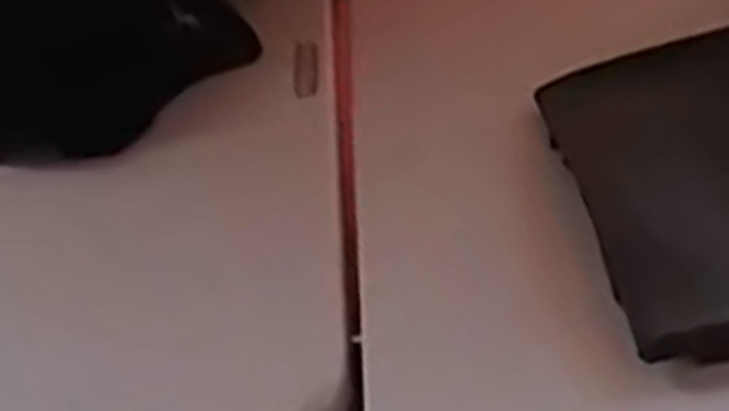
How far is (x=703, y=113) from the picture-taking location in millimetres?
934

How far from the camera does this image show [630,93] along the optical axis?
961 mm

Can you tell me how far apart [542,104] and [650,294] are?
0.665 ft

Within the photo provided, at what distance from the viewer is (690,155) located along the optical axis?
3.021ft

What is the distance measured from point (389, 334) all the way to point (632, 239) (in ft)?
0.62

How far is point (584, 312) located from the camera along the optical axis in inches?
35.62

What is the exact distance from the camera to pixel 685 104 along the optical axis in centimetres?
94.7

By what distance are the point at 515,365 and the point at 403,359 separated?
8.0cm

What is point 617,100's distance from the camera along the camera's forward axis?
0.96m

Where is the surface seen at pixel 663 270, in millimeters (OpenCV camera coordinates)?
(206, 45, 869)

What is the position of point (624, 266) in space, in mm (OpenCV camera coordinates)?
(180, 42, 880)

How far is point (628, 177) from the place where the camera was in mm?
933

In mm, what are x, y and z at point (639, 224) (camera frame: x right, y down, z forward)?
(195, 13, 899)

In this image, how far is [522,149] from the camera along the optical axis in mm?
985

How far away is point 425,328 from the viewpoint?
0.94m
